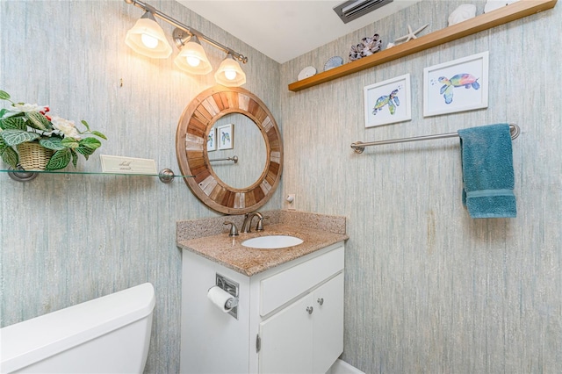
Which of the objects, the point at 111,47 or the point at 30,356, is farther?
the point at 111,47

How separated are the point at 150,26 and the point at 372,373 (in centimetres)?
220

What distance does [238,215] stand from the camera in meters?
1.51

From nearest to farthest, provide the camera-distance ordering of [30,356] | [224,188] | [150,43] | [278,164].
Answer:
[30,356] → [150,43] → [224,188] → [278,164]

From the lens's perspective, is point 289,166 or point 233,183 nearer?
point 233,183

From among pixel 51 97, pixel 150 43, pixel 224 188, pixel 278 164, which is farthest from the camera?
pixel 278 164

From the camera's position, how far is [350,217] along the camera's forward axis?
145 centimetres

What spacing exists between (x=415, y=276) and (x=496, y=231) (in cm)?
43

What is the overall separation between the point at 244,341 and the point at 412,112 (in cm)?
140

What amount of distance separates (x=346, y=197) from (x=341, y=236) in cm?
26

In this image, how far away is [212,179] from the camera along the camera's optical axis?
137 centimetres

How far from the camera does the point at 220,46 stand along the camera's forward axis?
130 cm

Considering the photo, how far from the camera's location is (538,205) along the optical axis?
931mm

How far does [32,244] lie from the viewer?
84cm

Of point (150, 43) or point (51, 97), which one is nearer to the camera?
point (51, 97)

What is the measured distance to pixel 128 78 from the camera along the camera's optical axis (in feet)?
3.53

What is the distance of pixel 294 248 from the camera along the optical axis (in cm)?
113

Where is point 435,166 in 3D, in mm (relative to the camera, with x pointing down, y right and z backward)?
(-108, 813, -1157)

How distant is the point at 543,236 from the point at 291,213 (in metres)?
1.32

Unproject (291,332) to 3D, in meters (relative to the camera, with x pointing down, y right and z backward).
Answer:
(0.68, 0.05, -1.03)

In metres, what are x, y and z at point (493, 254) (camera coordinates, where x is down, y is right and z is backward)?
(0.31, 0.98, -1.02)

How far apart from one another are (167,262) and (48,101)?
0.87 metres

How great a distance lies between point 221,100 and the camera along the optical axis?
4.67 feet
